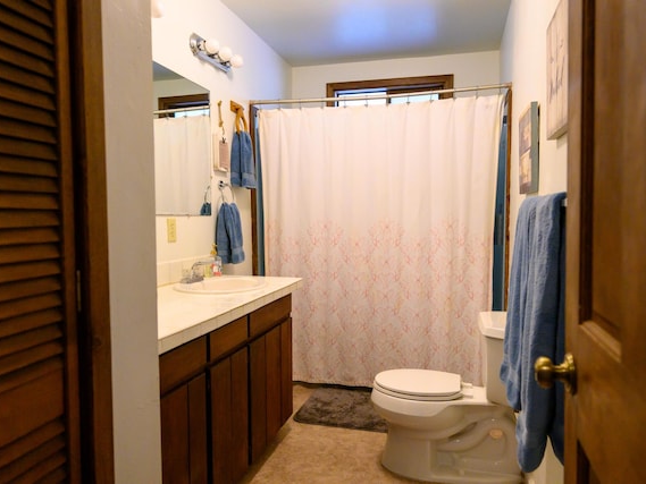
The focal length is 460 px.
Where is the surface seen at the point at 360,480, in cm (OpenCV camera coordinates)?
(17, 108, 210)

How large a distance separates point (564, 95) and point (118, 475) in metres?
1.46

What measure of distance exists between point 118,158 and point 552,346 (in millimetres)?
1045

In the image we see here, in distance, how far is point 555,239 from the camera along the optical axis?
1118 mm

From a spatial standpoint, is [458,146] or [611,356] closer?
[611,356]

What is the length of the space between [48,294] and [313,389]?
2.64m

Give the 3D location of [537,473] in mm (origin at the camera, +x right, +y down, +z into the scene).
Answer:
(843, 910, 1832)

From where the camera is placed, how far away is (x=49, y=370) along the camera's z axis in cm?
75

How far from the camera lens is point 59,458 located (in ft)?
2.53

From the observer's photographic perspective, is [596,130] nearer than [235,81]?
Yes

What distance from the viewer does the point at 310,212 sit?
3199 mm

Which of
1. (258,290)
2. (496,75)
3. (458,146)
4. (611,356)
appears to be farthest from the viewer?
(496,75)

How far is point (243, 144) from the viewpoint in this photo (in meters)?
2.86

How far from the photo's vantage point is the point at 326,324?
3207 millimetres

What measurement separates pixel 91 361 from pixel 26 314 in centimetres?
16

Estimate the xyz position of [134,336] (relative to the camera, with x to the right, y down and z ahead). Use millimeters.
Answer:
(-394, 197, 968)

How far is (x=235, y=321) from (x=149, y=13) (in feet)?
3.76

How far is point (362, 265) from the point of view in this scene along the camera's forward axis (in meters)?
3.11

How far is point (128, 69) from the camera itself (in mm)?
931

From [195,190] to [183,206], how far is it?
0.14m

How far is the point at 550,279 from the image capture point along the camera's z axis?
1.11 meters

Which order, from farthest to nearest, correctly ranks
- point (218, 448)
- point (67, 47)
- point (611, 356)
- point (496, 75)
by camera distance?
1. point (496, 75)
2. point (218, 448)
3. point (67, 47)
4. point (611, 356)

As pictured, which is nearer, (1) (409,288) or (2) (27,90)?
(2) (27,90)
